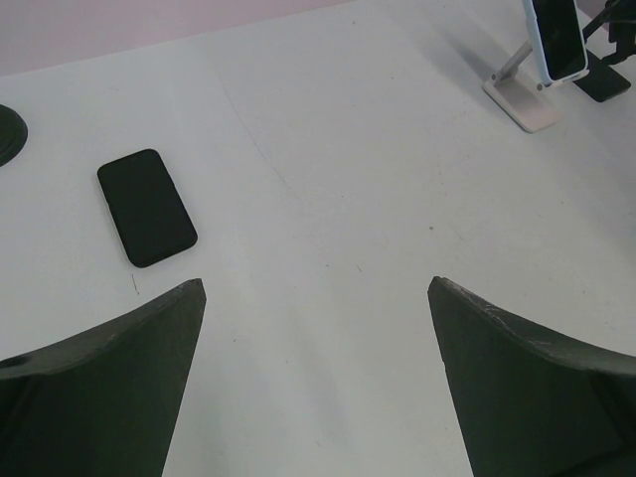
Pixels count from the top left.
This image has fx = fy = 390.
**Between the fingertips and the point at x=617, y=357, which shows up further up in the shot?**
The fingertips

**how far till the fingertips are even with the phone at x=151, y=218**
21.5 cm

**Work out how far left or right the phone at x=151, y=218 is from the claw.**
Left by 18.7 cm

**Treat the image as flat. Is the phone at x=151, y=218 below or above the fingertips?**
Above

